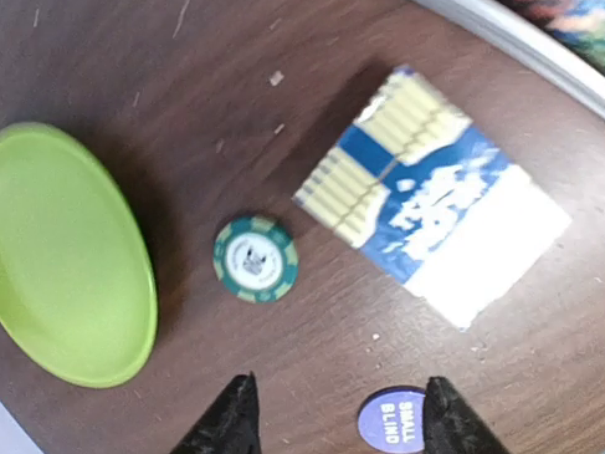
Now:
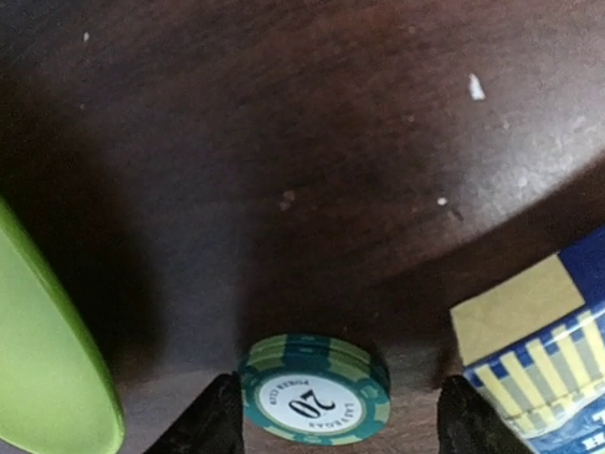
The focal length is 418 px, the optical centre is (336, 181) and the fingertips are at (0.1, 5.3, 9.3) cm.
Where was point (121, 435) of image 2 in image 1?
[156, 317]
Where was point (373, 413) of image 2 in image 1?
[286, 257]
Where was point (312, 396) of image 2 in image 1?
[252, 252]
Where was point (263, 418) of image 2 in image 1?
[234, 285]
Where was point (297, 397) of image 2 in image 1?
[245, 257]
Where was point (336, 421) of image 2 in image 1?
[270, 273]
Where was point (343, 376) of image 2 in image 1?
[260, 227]
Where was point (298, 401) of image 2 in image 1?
[247, 261]
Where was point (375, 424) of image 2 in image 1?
[292, 268]
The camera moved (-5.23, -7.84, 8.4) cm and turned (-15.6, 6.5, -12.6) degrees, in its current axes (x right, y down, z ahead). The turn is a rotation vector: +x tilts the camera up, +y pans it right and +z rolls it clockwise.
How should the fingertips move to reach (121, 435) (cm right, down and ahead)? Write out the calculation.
Same point in image 1: (156, 317)
Lens distortion: too large to triangulate
Depth ≈ 9.2 cm
Right of the camera ≈ -6.1 cm
Down from the camera ≈ 7.1 cm
From the fingertips = (right, down, depth) − fingertips = (-6.1, 7.1, 9.2) − (0.1, 5.3, 9.3) = (-6.2, 1.8, -0.1) cm
Between the fingers? no
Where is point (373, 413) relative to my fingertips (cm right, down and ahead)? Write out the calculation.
Same point in image 1: (286, 257)
Lens distortion: too large to triangulate
Depth ≈ 9.1 cm
Right of the camera ≈ 0.9 cm
Down from the camera ≈ 5.6 cm
From the fingertips = (right, down, depth) − fingertips = (0.9, 5.6, 9.1) − (0.1, 5.3, 9.3) = (0.8, 0.3, -0.2) cm
Between the fingers? yes
